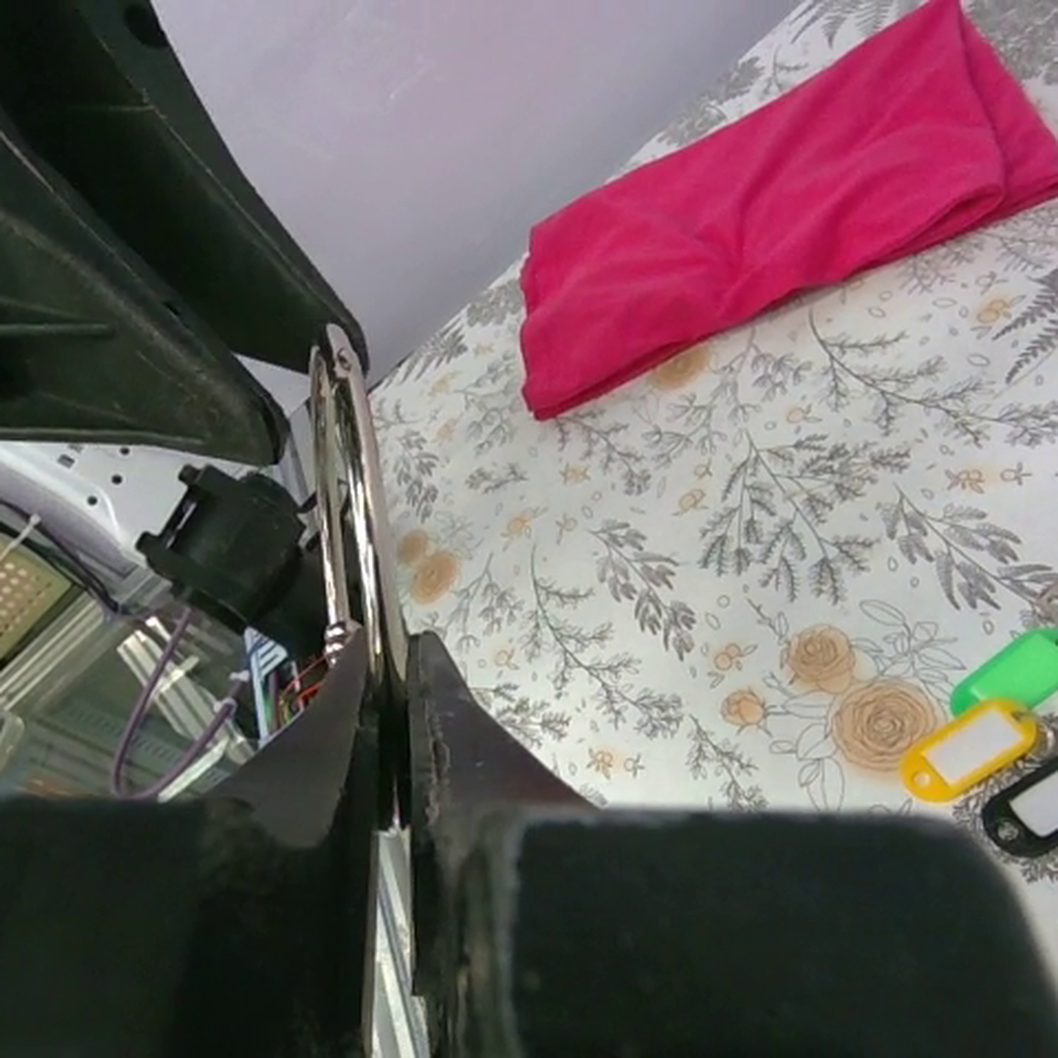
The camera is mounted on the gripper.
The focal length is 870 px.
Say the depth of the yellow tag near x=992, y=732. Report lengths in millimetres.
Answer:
Looks like 304 mm.
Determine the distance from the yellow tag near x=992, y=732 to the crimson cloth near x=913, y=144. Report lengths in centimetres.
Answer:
I get 33.5 cm.
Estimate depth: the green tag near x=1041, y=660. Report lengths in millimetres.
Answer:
About 309 mm from the camera.
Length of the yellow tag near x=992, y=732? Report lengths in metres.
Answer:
Roughly 0.047 m at its longest.
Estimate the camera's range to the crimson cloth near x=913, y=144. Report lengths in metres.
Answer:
Depth: 0.466 m.
